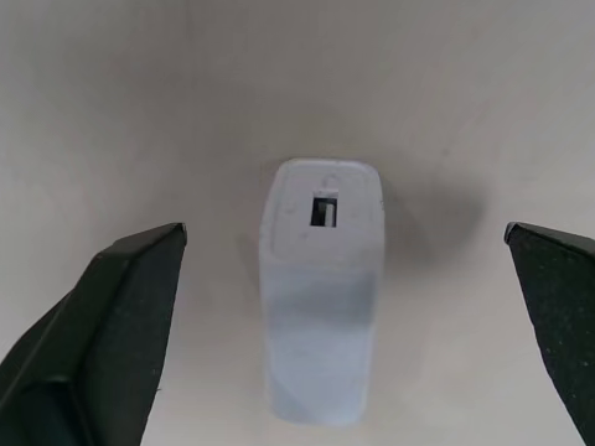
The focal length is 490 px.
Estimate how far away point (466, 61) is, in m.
0.090
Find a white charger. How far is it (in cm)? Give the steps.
Pixel: (321, 299)
Edges: (259, 291), (377, 291)
Size in pixels = 377 - 259 = 118 px
Actual size ≈ 2.2 cm
Depth = focal length * actual size / size in pixels = 490 * 2.2 / 118 = 9.1 cm
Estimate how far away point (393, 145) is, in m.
0.101
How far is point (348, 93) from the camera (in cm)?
9.6
